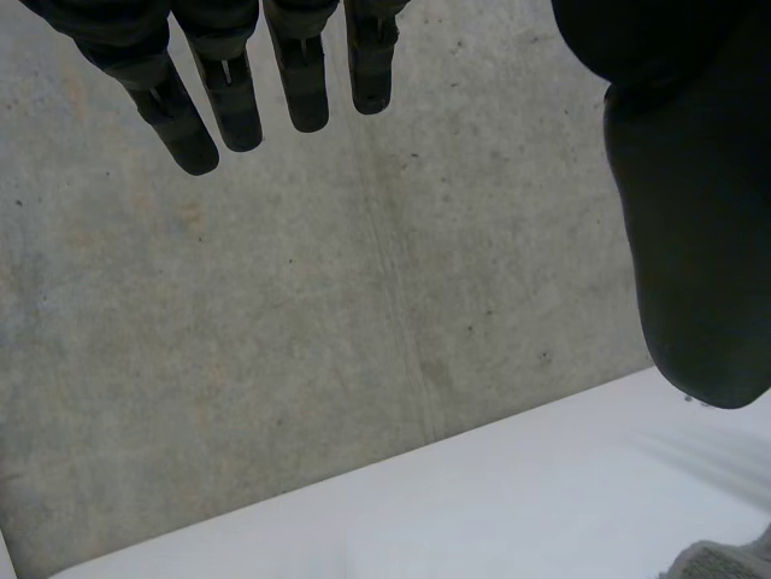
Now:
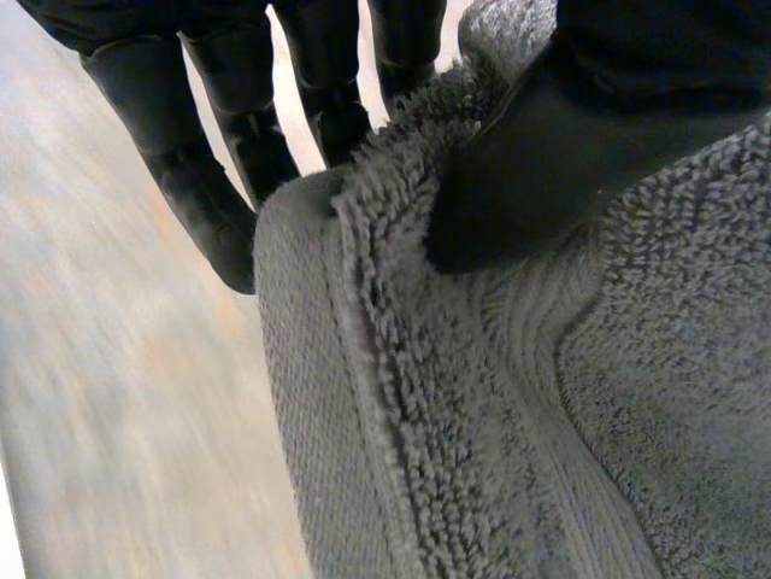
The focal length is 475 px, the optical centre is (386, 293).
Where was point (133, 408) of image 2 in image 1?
[52, 276]
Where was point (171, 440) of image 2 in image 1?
[90, 307]
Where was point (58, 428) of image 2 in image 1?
out of view
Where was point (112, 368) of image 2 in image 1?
[30, 238]
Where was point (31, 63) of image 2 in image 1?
out of view
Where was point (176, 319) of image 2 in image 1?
[91, 196]
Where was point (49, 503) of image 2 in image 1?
out of view
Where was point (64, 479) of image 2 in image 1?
out of view
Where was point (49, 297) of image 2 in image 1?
out of view
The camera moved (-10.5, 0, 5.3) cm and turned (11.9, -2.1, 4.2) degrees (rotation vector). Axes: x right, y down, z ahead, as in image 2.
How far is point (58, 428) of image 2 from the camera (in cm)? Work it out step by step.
In image 1: out of view, so can't triangulate
Estimated depth ≈ 53.1 cm
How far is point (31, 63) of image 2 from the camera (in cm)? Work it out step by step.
In image 1: out of view, so can't triangulate
Estimated depth ≈ 61.0 cm
